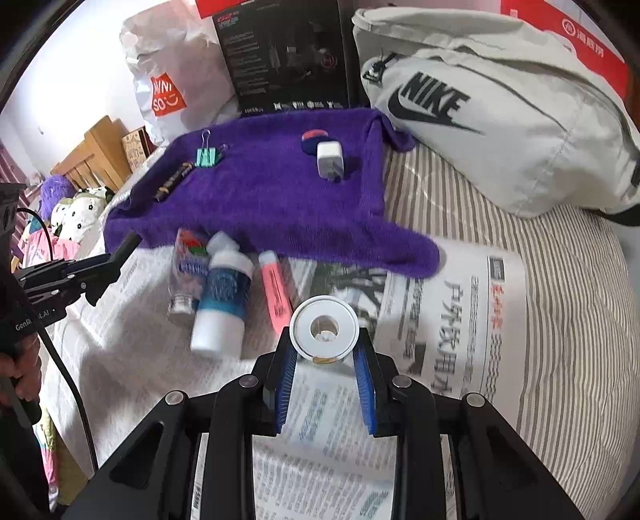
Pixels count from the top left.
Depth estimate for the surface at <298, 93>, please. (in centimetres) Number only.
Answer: 32.9
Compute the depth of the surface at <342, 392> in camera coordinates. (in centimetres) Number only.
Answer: 14.3
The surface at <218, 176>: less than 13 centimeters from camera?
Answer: No.
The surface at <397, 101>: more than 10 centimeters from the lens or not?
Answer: Yes.
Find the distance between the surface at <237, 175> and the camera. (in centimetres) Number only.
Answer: 27.3
